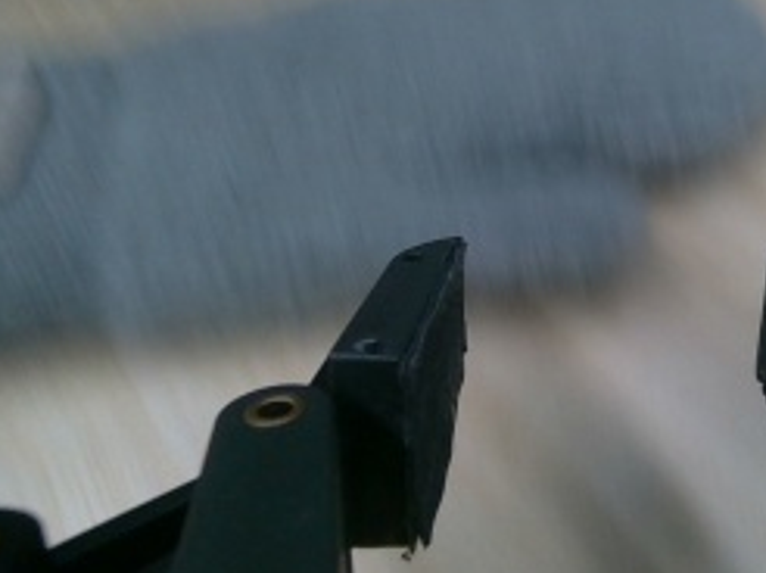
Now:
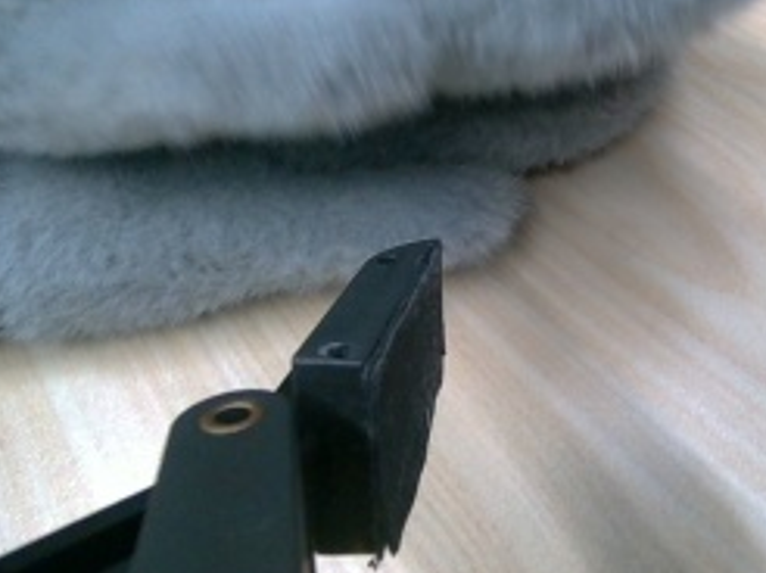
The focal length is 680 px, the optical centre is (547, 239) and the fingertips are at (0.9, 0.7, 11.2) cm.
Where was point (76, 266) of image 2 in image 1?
[186, 258]
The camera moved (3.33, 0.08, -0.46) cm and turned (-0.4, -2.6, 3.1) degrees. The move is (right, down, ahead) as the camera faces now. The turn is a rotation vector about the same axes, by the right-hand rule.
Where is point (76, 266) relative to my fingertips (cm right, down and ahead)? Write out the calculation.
In image 1: (186, 258)
Lens distortion: small
With the camera's turn undone = (186, 258) rotated by (0.4, 2.6, -3.1) degrees = (226, 271)
Parallax in x = 226 − 76 = 150 px
Pixels from centre = 226 − 547 = -321 px
Depth = (focal length × move right − pixels from centre × move ahead) ÷ parallax = (680 × 3.33 − (-321) × (-0.46)) ÷ 150 = (2264.4 − 147.66) ÷ 150 = 2116.74 ÷ 150 = 14.1 cm
Right of the camera = (x − centre x) × depth ÷ focal length = (76 − 547) × 14.1 ÷ 680 = -9.8 cm
Down from the camera = (y − centre y) × depth ÷ focal length = (266 − 239) × 14.1 ÷ 680 = 0.6 cm
From the fingertips = (right, down, depth) − fingertips = (-9.8, 0.6, 14.1) − (0.9, 0.7, 11.2) = (-10.7, -0.1, 2.9) cm
Would the fingertips close on that exact spot? no
